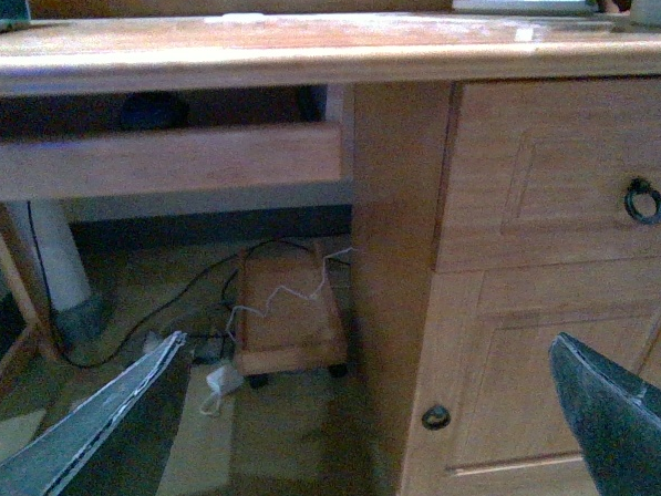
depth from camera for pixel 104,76 Roughly 299 millimetres.
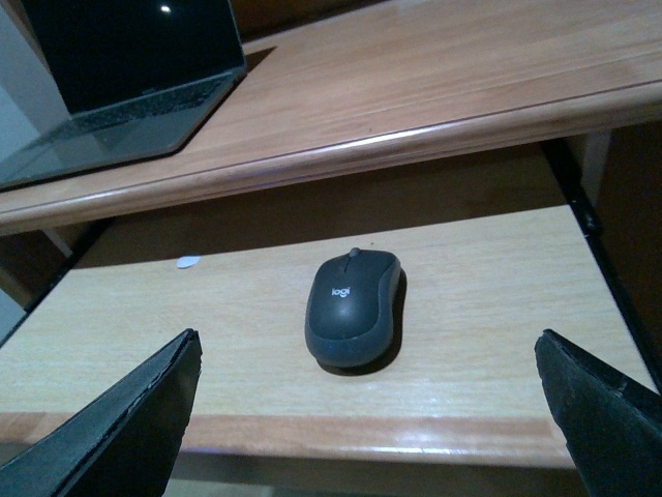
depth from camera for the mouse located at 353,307 Roughly 235 millimetres.
